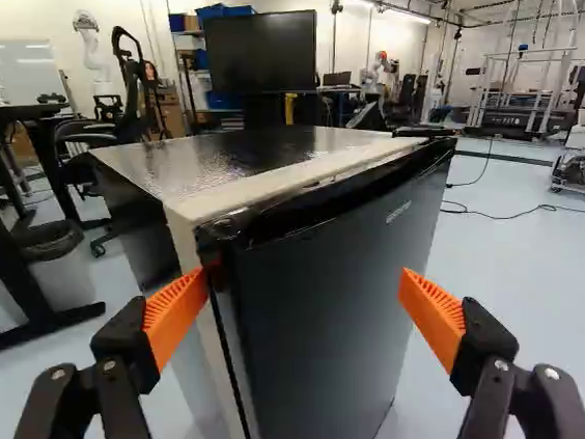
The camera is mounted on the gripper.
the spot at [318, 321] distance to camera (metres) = 0.238
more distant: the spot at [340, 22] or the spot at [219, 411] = spot at [340, 22]
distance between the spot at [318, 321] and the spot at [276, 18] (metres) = 3.564
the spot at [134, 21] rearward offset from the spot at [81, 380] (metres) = 3.561
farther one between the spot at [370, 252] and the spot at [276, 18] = spot at [276, 18]
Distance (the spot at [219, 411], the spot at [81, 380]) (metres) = 0.308
